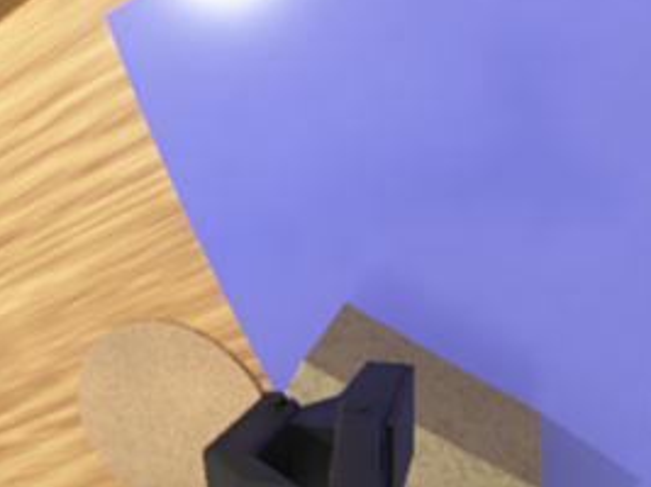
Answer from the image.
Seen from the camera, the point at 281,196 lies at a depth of 271 mm.
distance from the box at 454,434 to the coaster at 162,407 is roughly 141 mm
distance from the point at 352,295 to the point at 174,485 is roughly 129 mm
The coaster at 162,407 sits 306 mm from the camera.
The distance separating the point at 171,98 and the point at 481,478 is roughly 178 mm.
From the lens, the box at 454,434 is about 221 mm away.
